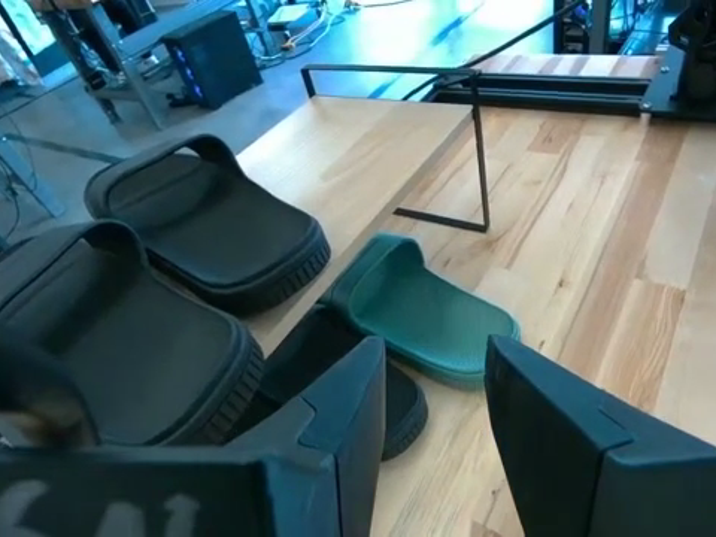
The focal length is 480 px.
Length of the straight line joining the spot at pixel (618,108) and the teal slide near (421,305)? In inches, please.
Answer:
17.0
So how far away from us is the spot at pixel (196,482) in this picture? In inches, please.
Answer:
1.4
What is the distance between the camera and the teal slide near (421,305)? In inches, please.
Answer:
17.5
